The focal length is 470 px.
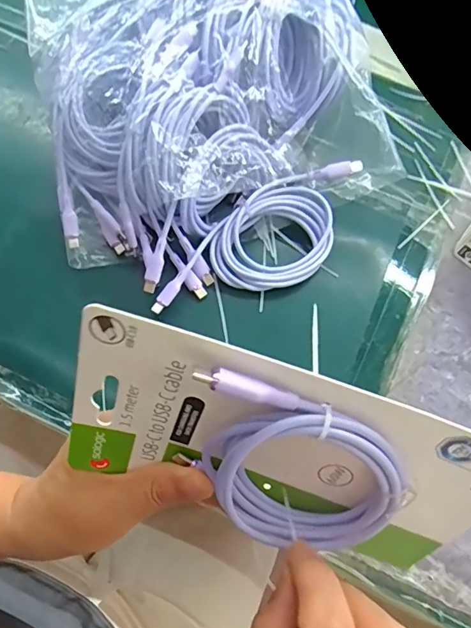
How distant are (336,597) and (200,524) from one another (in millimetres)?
333

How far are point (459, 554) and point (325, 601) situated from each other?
0.672 ft

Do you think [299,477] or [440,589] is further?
[440,589]

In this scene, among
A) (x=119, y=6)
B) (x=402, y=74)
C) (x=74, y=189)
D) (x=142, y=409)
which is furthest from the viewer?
(x=402, y=74)

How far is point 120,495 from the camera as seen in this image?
8.48 inches

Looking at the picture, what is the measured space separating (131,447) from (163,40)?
29.3 cm

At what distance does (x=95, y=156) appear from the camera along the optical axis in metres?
0.360

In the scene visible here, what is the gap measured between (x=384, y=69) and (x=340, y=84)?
0.306 ft

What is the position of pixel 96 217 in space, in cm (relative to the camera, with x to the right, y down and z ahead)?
(-10.9, -7.1, 37.1)

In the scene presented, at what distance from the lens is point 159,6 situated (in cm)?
38.6

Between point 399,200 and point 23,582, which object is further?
point 399,200

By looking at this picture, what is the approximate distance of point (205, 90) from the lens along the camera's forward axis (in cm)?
35.3

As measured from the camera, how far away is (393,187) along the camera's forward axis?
0.425 metres

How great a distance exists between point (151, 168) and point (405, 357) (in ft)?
0.755

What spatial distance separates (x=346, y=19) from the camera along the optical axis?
1.289 ft

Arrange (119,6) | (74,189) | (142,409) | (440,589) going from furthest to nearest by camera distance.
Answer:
(119,6)
(74,189)
(440,589)
(142,409)

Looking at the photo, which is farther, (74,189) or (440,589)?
(74,189)

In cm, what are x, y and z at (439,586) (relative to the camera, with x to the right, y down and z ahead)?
(13.5, 18.4, 30.7)

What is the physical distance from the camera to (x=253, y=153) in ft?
1.220

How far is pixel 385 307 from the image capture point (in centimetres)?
38.8

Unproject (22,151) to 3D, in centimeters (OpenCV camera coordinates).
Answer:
(-18.3, -13.3, 41.2)

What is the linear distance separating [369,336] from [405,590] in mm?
181

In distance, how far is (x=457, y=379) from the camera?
14.38 inches
